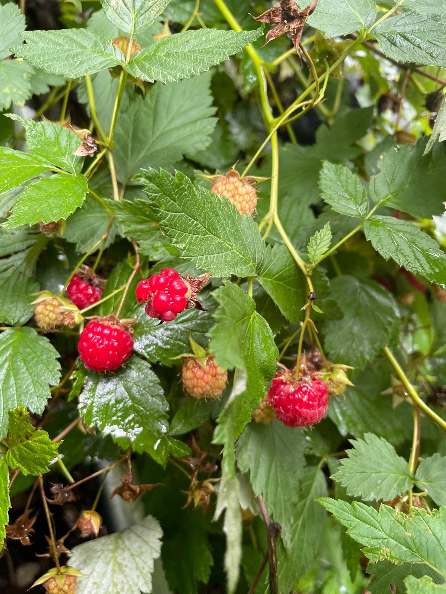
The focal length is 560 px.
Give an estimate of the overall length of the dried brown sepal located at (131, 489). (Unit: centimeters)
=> 2.0cm
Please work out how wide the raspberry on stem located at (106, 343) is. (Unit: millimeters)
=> 18mm
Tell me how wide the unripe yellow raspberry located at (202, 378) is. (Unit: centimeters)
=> 1.6cm
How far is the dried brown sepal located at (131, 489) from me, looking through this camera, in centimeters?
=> 21.7cm
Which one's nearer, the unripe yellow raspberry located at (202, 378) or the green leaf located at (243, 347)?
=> The green leaf
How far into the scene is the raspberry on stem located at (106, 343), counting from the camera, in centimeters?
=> 19.0cm
